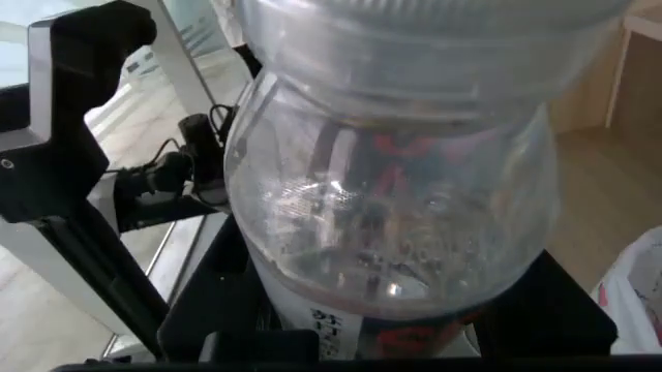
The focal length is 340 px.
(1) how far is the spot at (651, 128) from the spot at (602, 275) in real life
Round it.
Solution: around 46 centimetres
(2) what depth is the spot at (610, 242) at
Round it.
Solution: around 58 centimetres
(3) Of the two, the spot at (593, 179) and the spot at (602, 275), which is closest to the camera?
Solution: the spot at (602, 275)
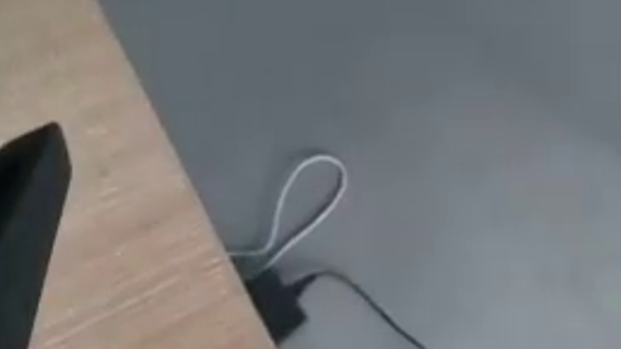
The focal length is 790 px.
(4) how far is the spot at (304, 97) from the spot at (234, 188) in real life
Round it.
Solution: around 18 centimetres
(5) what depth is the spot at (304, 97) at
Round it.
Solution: around 119 centimetres
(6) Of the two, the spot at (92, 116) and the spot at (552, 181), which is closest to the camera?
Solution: the spot at (92, 116)
